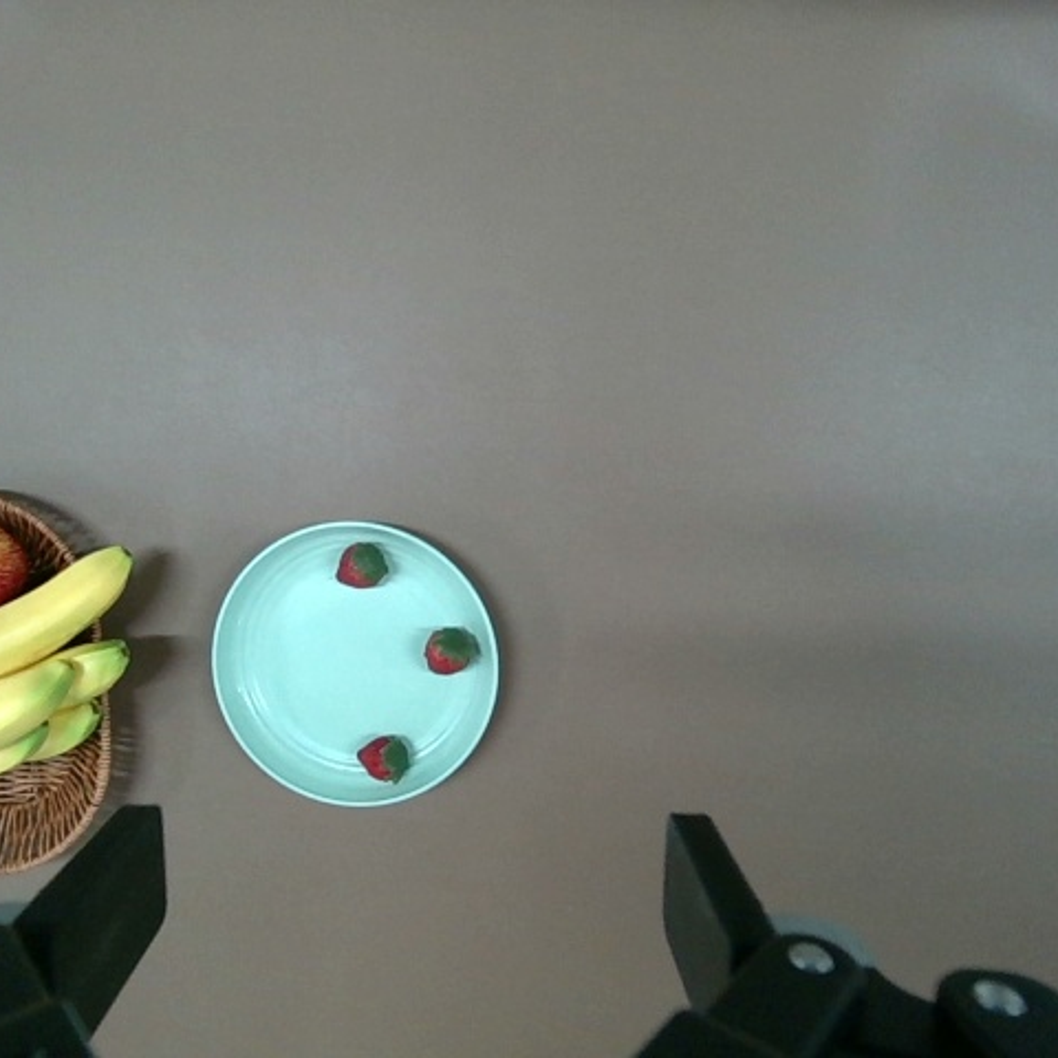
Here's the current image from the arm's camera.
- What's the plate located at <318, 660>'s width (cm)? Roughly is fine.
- approximately 20 cm
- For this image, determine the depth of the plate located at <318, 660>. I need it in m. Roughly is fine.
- approximately 0.61 m
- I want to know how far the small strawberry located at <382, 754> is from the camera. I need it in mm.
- approximately 584 mm
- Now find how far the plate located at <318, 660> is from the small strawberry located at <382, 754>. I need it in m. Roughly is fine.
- approximately 0.08 m
